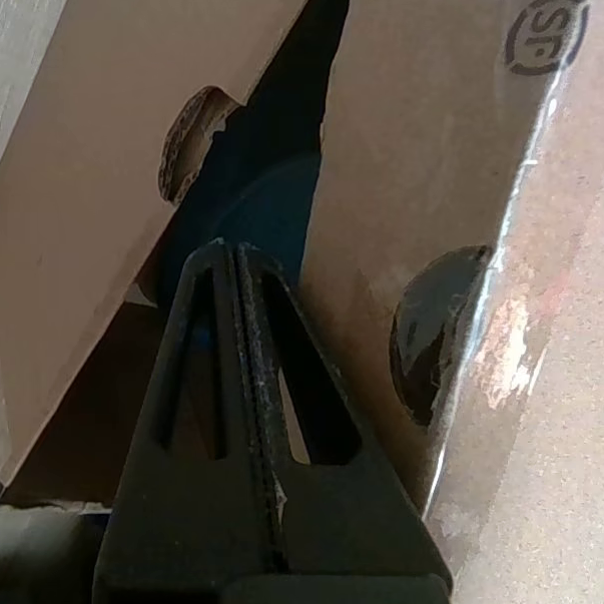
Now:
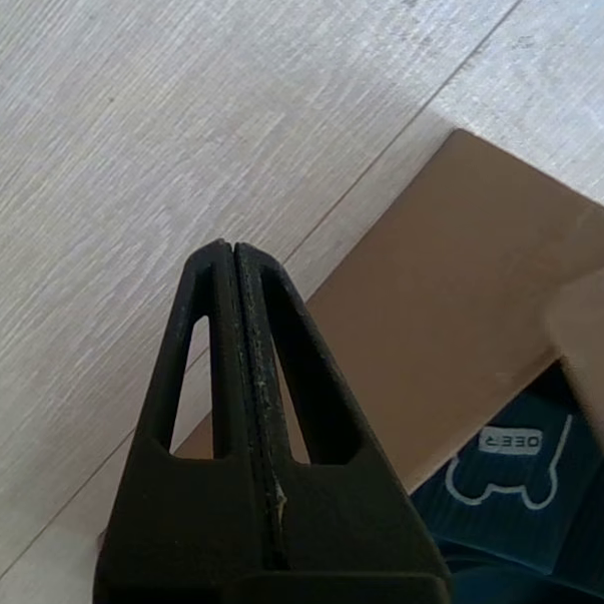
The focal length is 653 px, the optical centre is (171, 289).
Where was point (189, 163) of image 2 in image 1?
out of view
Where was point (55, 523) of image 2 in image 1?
out of view
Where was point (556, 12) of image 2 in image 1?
out of view
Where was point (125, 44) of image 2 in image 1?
out of view
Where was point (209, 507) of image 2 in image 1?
on the gripper
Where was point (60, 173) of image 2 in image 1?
out of view
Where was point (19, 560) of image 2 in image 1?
out of view
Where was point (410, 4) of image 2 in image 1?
out of view
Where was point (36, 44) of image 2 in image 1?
out of view
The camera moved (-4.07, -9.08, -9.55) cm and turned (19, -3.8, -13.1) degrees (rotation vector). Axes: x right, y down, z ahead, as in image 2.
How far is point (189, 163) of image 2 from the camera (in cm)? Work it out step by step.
Match in image 1: out of view, so can't triangulate
Depth ≈ 29.7 cm
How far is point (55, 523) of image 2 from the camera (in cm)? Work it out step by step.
Match in image 1: out of view, so can't triangulate
Depth ≈ 38.4 cm
